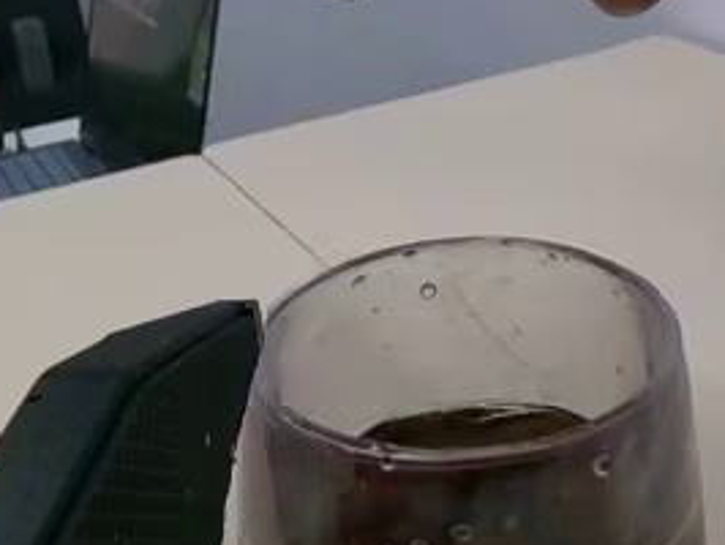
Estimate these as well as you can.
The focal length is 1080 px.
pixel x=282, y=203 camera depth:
0.647 m
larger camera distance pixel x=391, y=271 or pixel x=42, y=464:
pixel x=391, y=271
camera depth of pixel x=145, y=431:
0.078 m
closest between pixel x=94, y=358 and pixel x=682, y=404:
pixel x=94, y=358
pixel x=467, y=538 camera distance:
0.136 m
